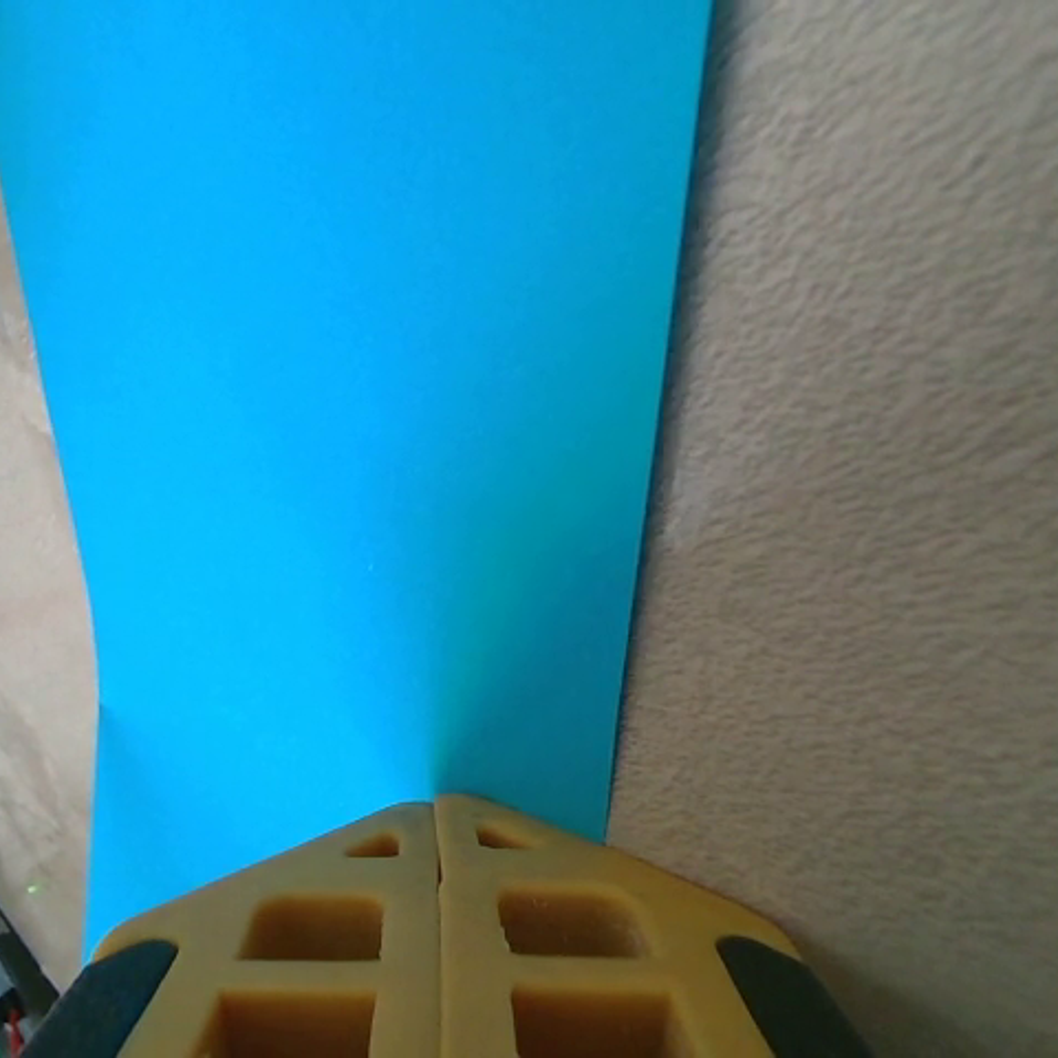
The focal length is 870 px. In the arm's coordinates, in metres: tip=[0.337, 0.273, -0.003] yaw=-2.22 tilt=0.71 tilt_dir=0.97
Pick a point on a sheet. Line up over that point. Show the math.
Sheet: pixel (342, 375)
Going straight down, the gripper lands at: (453, 836)
Error right in the image ≈ -0.011 m
Error up in the image ≈ 0.051 m
Image right, in the arm's axes = (cos(yaw), sin(yaw)) = (cos(-2.22), sin(-2.22)) = (-0.605, -0.797)
Image up, in the arm's axes = (-sin(yaw), cos(yaw)) = (0.797, -0.605)
Move = error right × image right + error up × image up = -0.011 × (-0.605, -0.797) + 0.051 × (0.797, -0.605) = (0.047, -0.022) m
New position = tip + move = (0.337, 0.273) + (0.047, -0.022) = (0.384, 0.251) m
Length of the move = √(0.047² + (-0.022)²) = 0.052 m
Lined up before moving (within 0.02 m)? 0.052 ≥ 0.02, so no
